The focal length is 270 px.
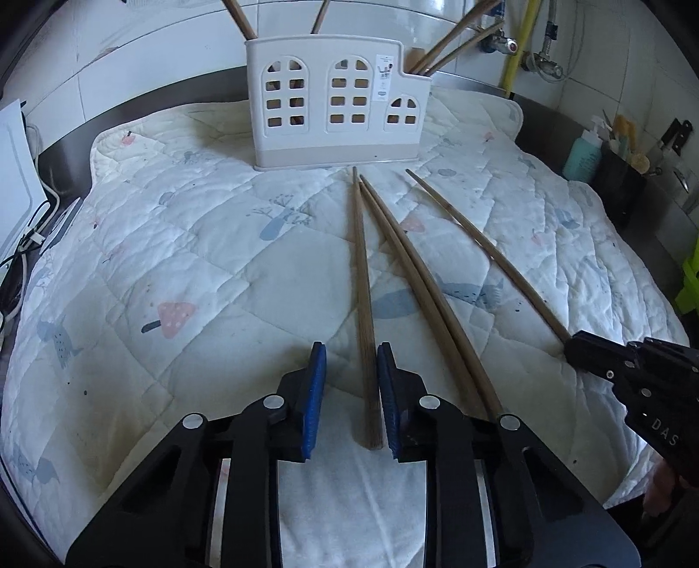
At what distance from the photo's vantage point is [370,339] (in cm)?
13.3

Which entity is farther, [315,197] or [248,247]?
[315,197]

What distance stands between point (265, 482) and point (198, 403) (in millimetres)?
79

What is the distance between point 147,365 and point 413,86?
32.4 cm

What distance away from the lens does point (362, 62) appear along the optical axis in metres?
0.189

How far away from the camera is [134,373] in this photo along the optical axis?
0.106m

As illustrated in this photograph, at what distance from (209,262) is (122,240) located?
0.378 ft

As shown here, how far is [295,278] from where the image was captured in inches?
6.26

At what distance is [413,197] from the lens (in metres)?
0.232

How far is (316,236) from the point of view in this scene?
18.5 cm

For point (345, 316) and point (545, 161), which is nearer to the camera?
point (345, 316)

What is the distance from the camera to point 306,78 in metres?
0.193

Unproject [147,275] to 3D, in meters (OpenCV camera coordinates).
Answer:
(-0.145, -0.004, 0.151)

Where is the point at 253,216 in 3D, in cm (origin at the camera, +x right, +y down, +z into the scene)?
(-7.8, -5.2, 19.8)

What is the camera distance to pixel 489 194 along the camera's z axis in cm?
25.5

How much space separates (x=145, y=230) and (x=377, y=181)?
0.733 ft

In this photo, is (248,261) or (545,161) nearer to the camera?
(248,261)
